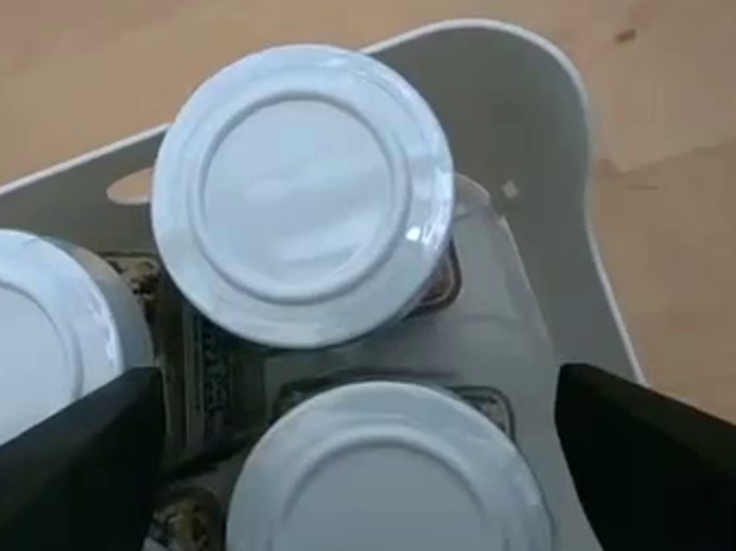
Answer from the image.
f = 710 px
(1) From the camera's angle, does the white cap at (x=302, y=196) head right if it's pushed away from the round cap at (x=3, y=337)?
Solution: yes
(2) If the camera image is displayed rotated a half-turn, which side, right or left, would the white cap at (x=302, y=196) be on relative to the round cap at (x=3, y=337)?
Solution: left
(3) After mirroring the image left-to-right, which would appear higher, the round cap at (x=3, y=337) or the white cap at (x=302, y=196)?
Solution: the white cap
